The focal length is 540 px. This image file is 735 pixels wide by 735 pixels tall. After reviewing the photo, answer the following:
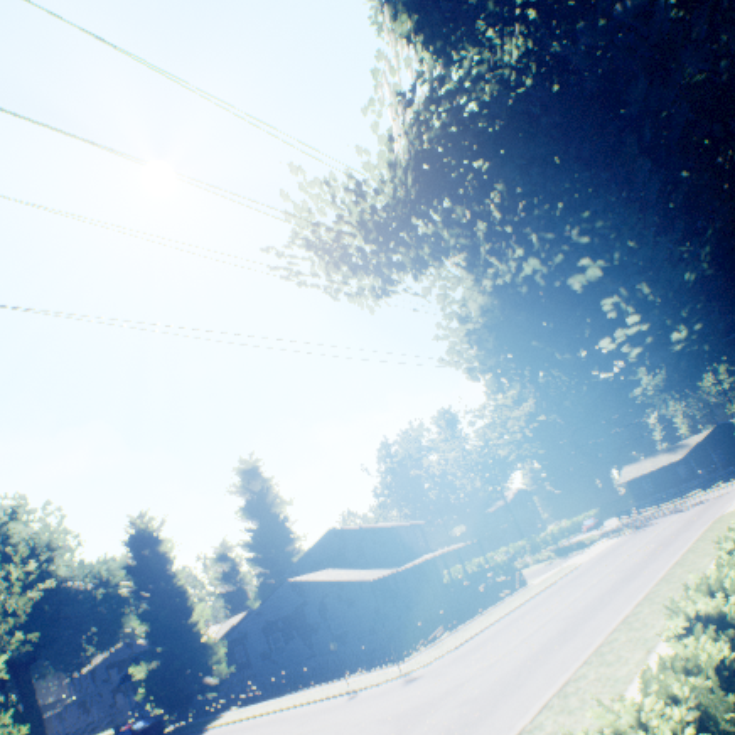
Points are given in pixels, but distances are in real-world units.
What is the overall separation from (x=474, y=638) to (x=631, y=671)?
14.4 meters

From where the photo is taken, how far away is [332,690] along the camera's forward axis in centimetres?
2460

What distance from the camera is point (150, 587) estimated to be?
39.5 meters

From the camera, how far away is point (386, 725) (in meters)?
14.9

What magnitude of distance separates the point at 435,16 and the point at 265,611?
3752 cm

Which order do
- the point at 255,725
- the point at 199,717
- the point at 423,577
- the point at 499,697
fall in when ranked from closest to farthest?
the point at 499,697
the point at 255,725
the point at 199,717
the point at 423,577

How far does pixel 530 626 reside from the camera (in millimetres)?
21491

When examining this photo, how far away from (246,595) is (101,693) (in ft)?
84.4

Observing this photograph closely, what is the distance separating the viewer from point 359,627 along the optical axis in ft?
115

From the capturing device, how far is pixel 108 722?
66685 millimetres

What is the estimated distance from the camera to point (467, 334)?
19022 millimetres

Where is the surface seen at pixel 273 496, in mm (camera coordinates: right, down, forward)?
(-11983, 16930, 67801)

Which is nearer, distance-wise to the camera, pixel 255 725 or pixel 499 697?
pixel 499 697

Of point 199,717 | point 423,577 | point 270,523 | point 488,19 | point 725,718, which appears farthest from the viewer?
point 270,523

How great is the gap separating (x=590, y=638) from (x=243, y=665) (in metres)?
48.7

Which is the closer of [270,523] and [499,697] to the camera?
[499,697]

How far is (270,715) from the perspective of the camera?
25.3 m

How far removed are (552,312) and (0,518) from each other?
75580 mm

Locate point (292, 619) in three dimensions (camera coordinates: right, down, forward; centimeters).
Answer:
(-540, 1830, 3691)

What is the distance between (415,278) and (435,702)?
12641 millimetres

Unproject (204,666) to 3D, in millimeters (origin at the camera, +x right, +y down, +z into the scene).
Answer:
(-11538, 21346, 35996)

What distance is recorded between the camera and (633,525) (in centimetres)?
5240

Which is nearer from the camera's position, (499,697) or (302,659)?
(499,697)
